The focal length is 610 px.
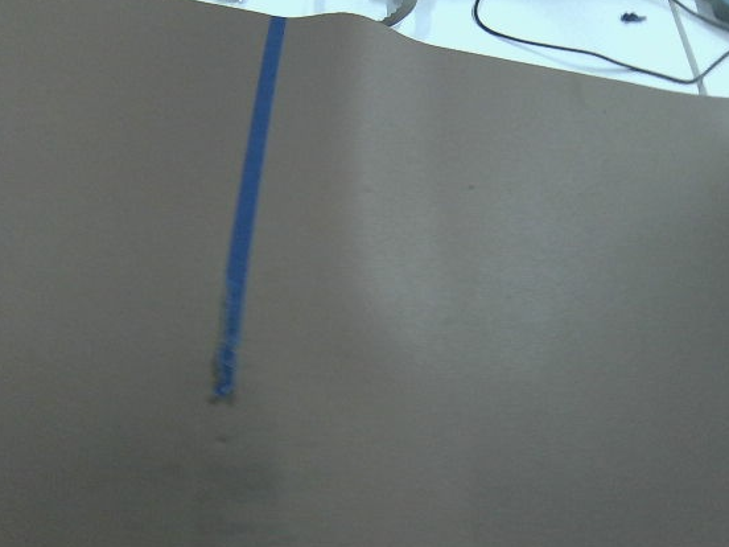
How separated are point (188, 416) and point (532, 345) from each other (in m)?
0.171

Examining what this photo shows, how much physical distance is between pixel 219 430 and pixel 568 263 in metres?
0.203

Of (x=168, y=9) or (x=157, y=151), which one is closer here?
(x=157, y=151)

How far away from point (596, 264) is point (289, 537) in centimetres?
21.4

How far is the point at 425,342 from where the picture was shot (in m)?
0.304

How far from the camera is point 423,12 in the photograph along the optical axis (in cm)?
59.0

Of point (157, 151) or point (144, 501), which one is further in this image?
point (157, 151)

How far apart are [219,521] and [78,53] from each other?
285 mm

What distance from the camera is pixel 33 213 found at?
0.312 m

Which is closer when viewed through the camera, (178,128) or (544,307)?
(544,307)

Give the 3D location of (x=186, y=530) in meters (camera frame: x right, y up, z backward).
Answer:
(-0.073, -0.106, -0.250)

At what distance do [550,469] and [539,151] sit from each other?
0.627 feet

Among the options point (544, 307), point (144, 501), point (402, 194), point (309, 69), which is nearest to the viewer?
point (144, 501)

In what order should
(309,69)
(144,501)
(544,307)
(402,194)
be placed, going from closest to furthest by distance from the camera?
(144,501)
(544,307)
(402,194)
(309,69)

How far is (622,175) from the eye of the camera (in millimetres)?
375

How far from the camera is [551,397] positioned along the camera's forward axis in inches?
11.75

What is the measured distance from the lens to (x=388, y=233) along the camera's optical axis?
0.334m

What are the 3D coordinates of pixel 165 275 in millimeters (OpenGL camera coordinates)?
(-99, -1, -304)

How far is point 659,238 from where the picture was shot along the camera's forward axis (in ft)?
1.164

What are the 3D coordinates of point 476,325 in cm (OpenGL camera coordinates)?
(5.7, -2.7, -31.3)

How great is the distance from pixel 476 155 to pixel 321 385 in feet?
0.562

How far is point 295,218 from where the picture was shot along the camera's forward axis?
331mm

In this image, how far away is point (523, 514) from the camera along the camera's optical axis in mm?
269
